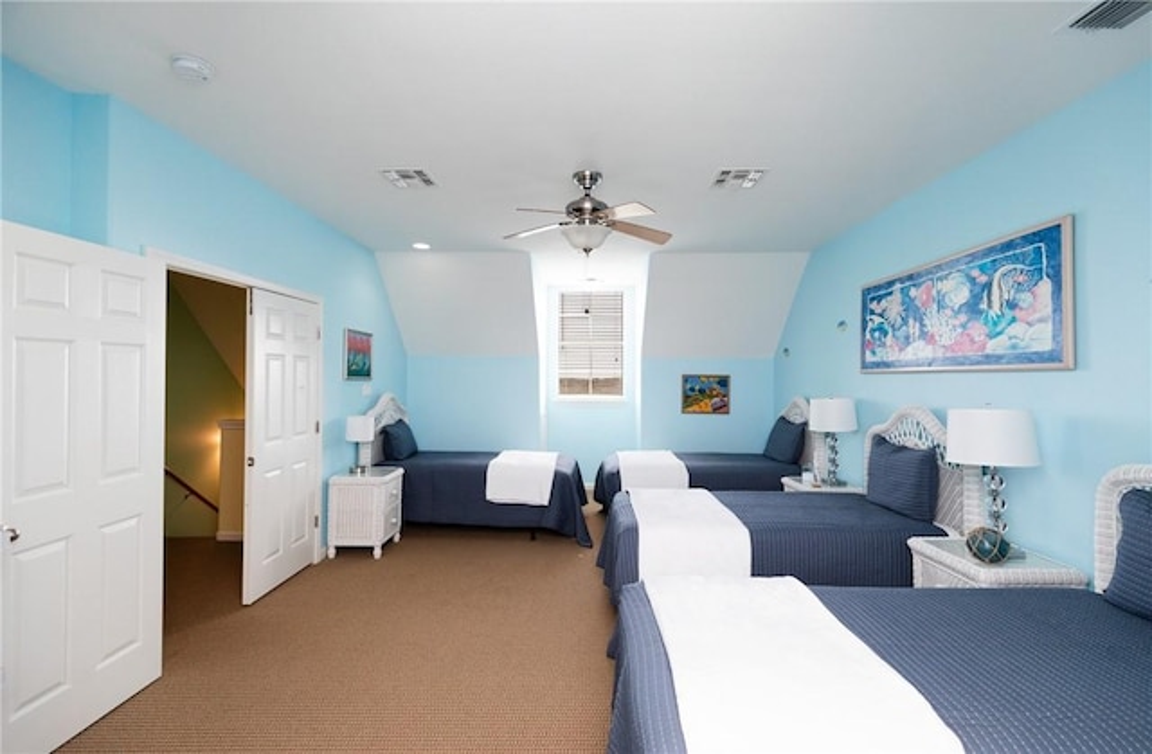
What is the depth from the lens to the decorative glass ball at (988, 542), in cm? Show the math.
Edges: (965, 544), (1010, 544)
Real size parallel to the image plane ≈ 20.2 cm
Size in the image = 1010 − 965 = 45 px
Focal length ≈ 500 px
Depth = focal length × real size ÷ size in the image = 500 × 20.2 ÷ 45 = 224.4 cm
